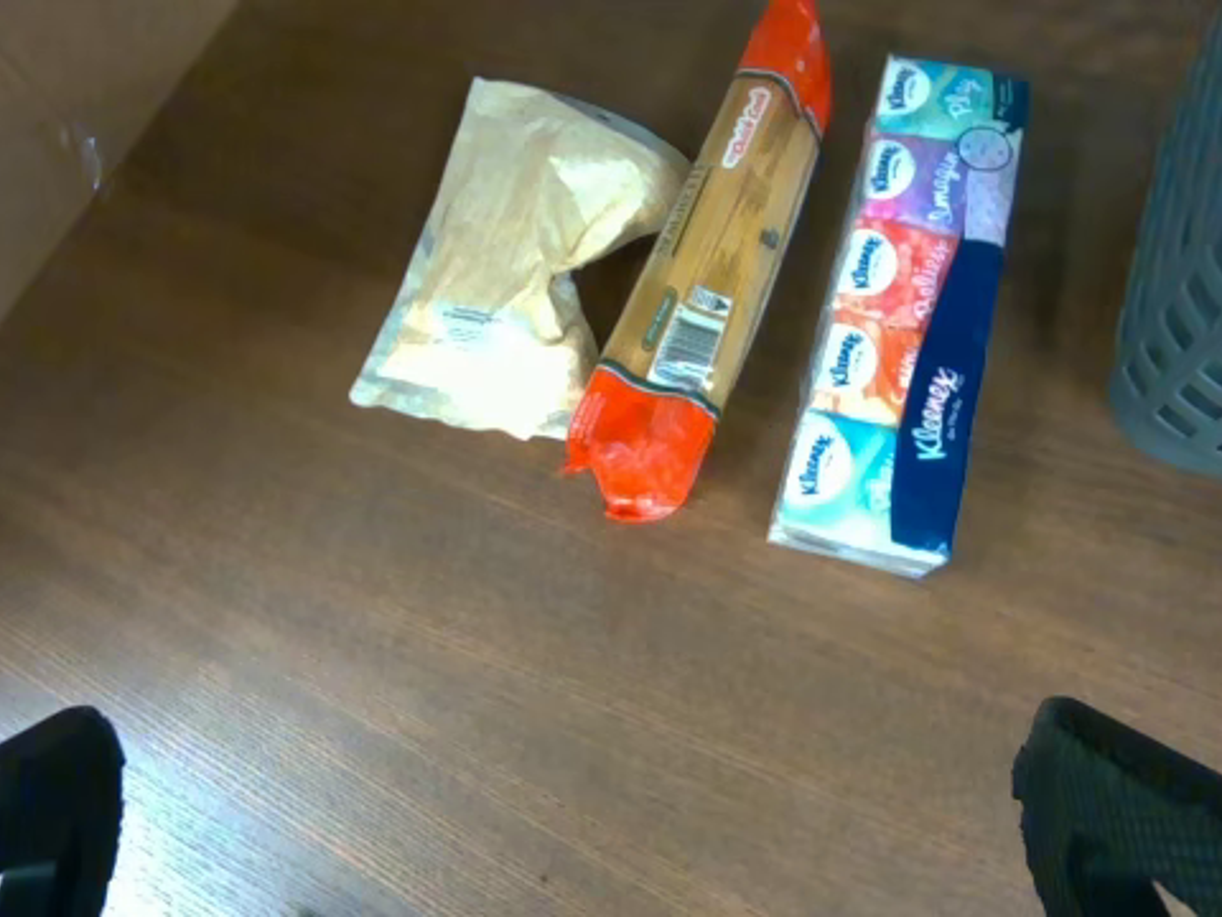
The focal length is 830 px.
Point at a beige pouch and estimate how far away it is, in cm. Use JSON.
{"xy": [563, 179], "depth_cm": 44.8}
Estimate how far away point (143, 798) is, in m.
0.40
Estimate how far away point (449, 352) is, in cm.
44.6
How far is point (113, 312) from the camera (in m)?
0.51
